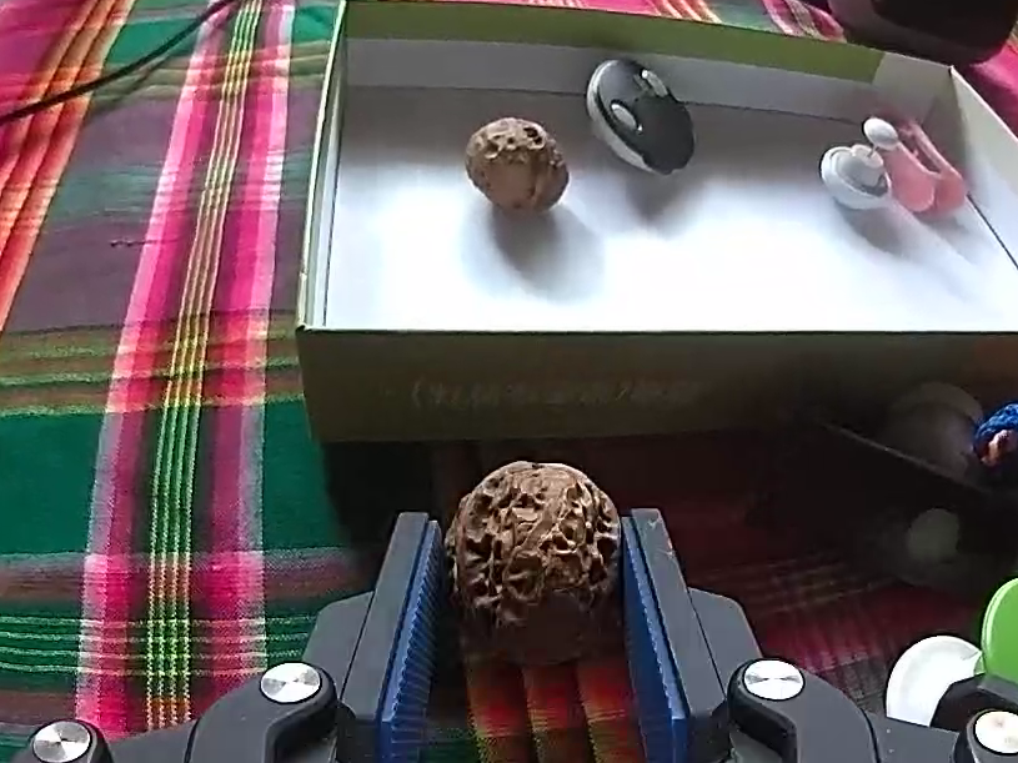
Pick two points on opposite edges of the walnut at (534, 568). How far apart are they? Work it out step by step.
True size ~ 3.1 cm
Edges: (534, 463), (534, 664)
Size in the image = 664 - 463 = 201 px
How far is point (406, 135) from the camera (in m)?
0.234
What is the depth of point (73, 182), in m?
0.206
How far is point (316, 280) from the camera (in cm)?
16.3
